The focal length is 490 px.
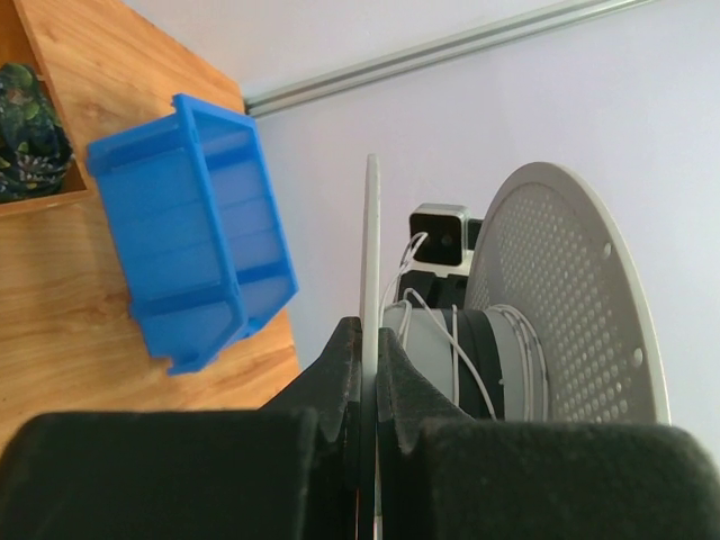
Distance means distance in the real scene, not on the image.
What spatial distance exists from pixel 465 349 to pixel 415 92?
0.755 meters

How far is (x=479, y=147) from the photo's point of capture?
0.826 meters

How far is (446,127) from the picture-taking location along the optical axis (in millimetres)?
836

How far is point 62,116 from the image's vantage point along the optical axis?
36.4 cm

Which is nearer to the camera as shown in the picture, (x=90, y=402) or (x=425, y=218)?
(x=425, y=218)

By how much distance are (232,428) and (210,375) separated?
1.851ft

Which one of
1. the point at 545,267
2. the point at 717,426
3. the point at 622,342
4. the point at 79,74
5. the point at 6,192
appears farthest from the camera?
the point at 717,426

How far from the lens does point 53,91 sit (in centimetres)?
36.0

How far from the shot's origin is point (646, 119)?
0.769 meters

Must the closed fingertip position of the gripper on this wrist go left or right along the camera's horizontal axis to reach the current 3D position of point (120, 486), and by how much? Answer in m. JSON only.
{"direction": "left", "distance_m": 0.019}

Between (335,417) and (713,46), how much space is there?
37.36 inches

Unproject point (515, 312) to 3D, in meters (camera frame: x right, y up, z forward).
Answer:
(0.060, -0.016, 0.184)

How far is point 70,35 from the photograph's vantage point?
46.1 cm

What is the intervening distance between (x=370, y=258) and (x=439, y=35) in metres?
0.787

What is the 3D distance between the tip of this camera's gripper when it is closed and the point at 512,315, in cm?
6.5

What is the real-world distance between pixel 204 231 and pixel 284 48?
43.6cm

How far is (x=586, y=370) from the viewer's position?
5.30 inches

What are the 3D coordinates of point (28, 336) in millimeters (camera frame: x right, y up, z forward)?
(-239, -48, 352)

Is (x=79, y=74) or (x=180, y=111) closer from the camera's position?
(x=180, y=111)

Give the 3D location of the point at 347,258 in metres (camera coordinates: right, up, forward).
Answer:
(-0.022, 0.021, 0.880)

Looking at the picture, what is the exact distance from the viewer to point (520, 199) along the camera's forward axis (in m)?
0.192

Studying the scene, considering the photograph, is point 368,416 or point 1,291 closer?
point 368,416

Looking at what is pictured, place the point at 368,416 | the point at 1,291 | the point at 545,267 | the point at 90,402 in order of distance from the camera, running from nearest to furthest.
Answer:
the point at 368,416
the point at 545,267
the point at 1,291
the point at 90,402

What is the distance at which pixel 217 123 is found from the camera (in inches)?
19.34

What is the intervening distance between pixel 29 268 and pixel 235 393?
299 mm

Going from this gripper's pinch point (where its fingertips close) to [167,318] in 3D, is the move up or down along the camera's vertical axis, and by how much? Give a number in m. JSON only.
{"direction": "down", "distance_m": 0.026}

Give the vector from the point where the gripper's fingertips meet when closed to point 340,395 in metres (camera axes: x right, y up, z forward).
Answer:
(-0.007, -0.003, -0.061)
